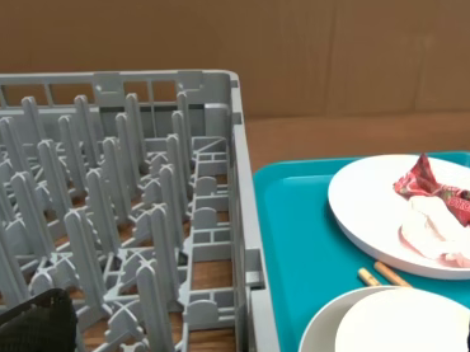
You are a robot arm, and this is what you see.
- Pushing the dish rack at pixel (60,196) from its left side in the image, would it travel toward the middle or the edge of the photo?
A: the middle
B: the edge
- A
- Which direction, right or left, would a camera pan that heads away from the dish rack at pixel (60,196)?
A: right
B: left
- A
